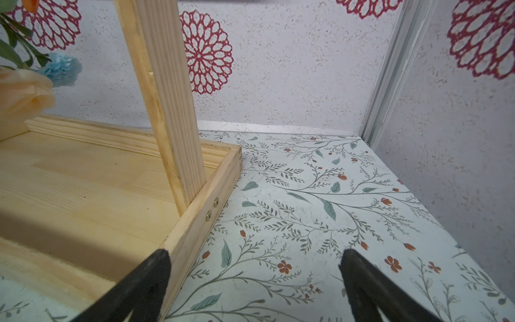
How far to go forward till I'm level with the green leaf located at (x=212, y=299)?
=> I'd say 0.039m.
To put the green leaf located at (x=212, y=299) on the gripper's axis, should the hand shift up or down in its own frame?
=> Move the gripper down.
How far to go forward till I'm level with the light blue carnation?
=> I'd say 0.237m.
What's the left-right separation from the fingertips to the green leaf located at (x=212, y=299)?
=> Approximately 0.044m to the left.
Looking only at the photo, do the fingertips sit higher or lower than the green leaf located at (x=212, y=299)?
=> The fingertips are higher in the photo.
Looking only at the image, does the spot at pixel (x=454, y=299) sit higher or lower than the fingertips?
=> The spot at pixel (x=454, y=299) is lower in the image.
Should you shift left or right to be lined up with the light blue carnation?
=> Pretty sure it's left.
